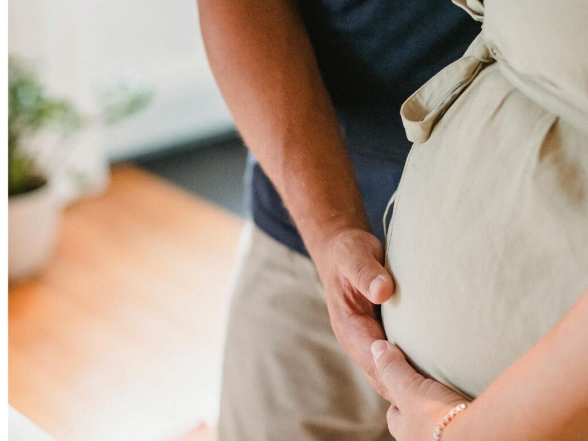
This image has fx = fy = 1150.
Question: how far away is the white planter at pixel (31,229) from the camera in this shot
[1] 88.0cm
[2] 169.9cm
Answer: [2]

